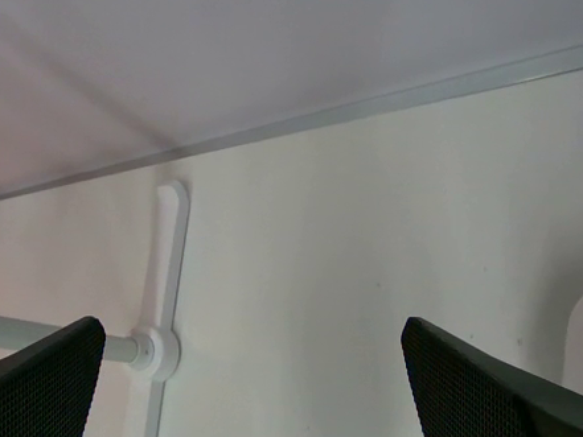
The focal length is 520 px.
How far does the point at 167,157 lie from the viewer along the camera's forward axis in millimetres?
613

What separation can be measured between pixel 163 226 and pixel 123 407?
0.196m

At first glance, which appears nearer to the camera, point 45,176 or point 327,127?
point 327,127

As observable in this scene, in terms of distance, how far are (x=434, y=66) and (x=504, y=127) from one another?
0.086m

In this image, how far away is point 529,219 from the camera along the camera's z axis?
0.443 meters

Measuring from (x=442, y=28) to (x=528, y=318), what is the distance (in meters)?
0.250

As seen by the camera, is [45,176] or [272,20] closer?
[272,20]

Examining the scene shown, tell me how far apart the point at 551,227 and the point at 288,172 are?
0.247 m

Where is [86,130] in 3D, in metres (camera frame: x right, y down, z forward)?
(-0.228, -0.098, 0.569)

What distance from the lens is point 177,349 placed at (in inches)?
20.15

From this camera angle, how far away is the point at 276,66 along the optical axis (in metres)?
0.488

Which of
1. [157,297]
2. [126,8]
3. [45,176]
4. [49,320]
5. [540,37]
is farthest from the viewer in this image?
[45,176]

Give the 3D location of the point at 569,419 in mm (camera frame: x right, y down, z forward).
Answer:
(41, 29, 76)

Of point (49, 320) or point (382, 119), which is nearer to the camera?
point (382, 119)

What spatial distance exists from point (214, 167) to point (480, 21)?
293 mm

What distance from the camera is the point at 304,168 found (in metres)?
0.537

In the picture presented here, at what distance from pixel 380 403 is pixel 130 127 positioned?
0.386 meters

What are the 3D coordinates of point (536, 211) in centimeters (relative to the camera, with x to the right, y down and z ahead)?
(20.3, -0.5, 44.3)

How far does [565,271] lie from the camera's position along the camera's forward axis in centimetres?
42.0

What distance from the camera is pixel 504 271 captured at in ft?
1.430

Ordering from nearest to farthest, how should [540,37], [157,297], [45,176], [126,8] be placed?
[126,8], [540,37], [157,297], [45,176]

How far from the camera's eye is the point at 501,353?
414 mm

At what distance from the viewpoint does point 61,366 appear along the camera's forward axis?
4.43 inches
